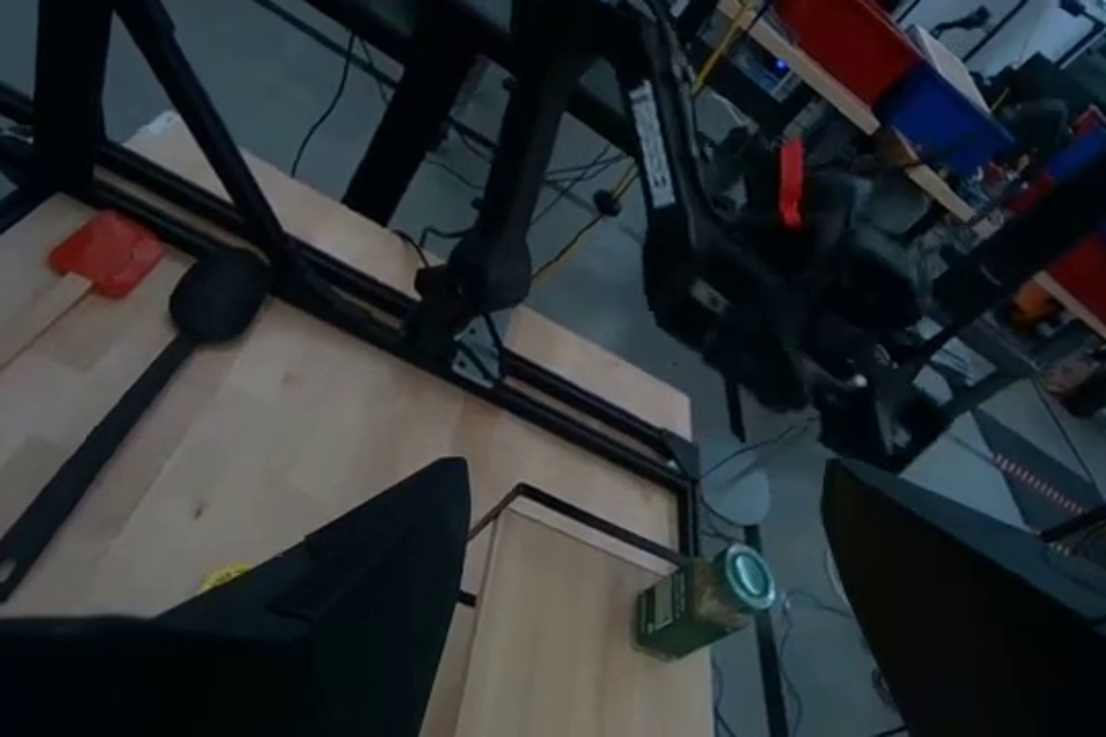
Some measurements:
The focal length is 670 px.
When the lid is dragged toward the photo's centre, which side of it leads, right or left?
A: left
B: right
A: left
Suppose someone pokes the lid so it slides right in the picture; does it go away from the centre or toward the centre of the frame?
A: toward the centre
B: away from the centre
B: away from the centre
